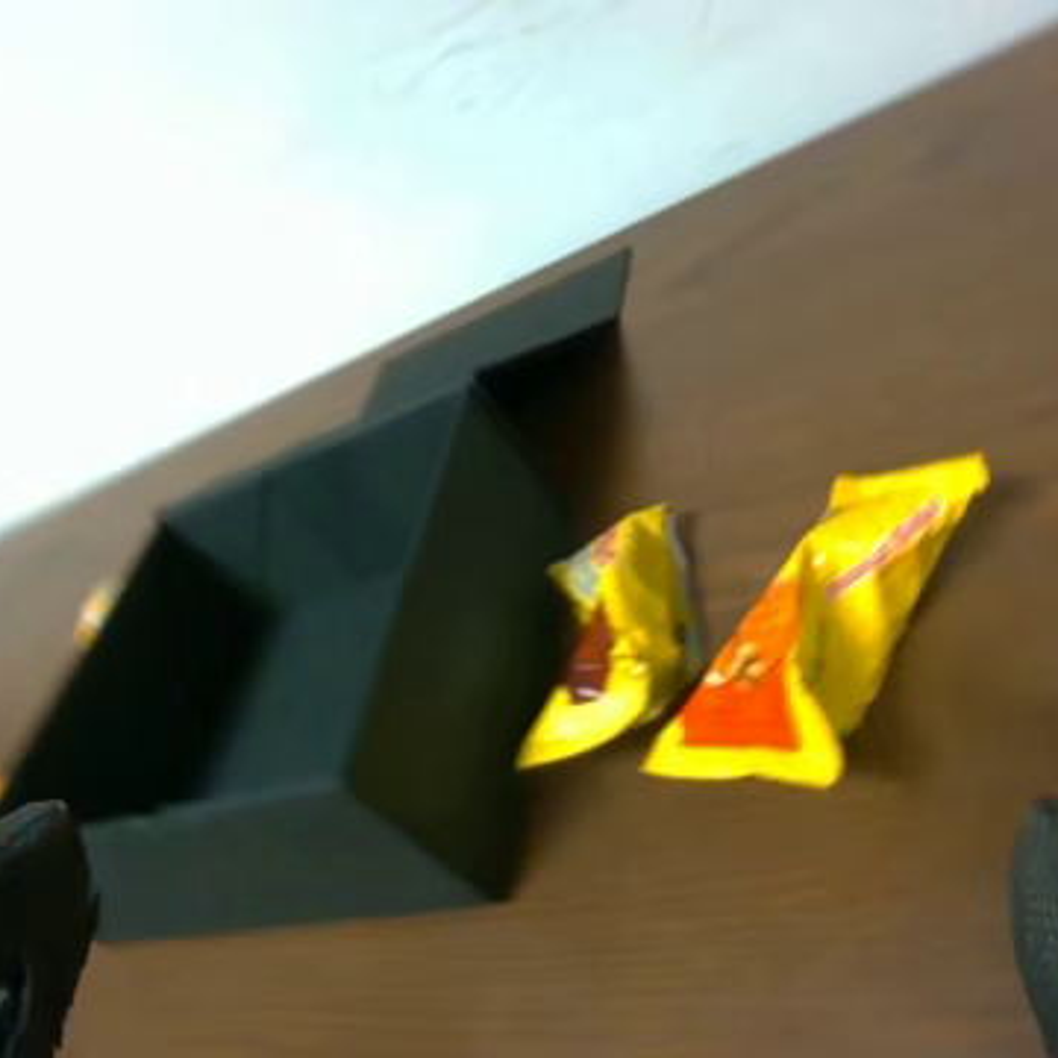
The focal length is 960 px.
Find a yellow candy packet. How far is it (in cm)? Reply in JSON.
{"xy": [783, 700], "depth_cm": 25.0}
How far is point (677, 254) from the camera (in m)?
0.551
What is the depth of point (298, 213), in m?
0.672
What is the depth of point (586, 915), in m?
0.281
